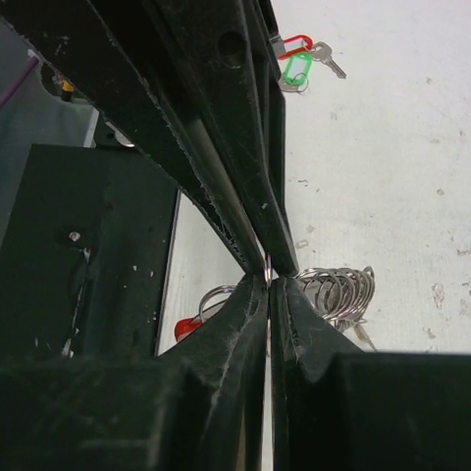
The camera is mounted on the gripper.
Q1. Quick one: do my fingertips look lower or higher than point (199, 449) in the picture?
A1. The fingertips are higher in the picture.

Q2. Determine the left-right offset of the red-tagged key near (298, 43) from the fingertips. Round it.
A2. Taken left-right from the claw, the red-tagged key near (298, 43) is located 1 inch right.

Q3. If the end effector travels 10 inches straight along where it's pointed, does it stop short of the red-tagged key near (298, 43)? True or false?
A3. True.

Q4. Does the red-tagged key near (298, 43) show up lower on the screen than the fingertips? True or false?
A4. False.

